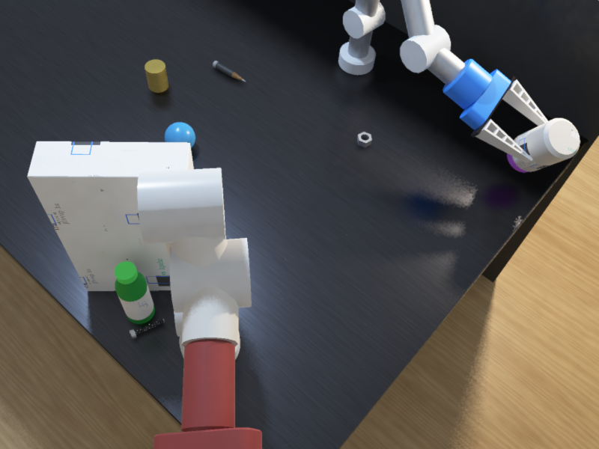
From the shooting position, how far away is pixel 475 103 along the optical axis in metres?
1.003

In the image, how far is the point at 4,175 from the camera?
1079 millimetres

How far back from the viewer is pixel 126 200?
2.487 feet

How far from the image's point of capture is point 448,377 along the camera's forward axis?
1561 millimetres

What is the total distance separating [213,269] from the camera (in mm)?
560

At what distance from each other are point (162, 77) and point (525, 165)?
71.5 centimetres

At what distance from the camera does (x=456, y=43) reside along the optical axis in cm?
128.9

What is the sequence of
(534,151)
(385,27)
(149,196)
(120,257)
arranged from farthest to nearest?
1. (385,27)
2. (534,151)
3. (120,257)
4. (149,196)

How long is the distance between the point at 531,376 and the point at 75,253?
1239mm

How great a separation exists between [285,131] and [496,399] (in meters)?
0.908

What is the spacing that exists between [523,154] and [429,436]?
0.793 m

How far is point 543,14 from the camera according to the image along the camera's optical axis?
111.5cm

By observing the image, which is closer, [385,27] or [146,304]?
[146,304]

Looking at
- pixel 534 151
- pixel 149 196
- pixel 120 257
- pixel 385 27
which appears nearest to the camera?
pixel 149 196

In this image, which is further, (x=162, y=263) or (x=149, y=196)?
(x=162, y=263)

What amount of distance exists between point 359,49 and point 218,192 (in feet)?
2.641

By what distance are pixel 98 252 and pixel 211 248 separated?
37.1 centimetres

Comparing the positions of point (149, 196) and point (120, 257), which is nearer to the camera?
point (149, 196)

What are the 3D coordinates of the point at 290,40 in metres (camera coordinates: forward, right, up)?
(1.328, -0.019, 0.412)

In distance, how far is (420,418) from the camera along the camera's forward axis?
149.7 centimetres

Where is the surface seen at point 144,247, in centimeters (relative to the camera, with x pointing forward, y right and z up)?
(85.6, -22.4, -3.3)

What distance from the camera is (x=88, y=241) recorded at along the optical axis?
2.744 feet

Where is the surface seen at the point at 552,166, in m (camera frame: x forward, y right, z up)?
(1.171, 0.501, 0.115)
